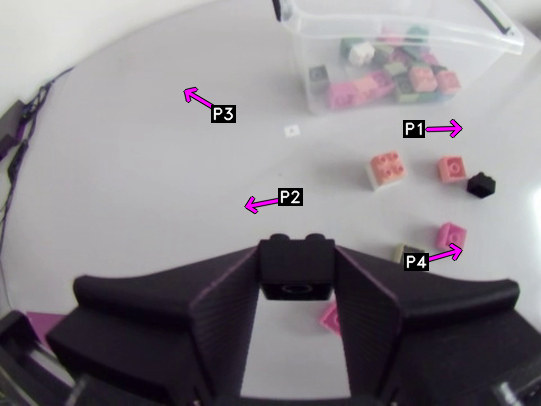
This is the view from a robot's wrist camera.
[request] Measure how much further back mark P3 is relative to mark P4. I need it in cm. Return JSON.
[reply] {"answer_cm": 11.9}
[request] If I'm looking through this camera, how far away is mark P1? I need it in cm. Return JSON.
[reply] {"answer_cm": 29.6}
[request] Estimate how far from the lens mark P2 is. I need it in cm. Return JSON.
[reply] {"answer_cm": 30.5}
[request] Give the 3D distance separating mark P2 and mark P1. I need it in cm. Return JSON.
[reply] {"answer_cm": 33.1}
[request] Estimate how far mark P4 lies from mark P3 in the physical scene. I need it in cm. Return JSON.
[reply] {"answer_cm": 44.2}
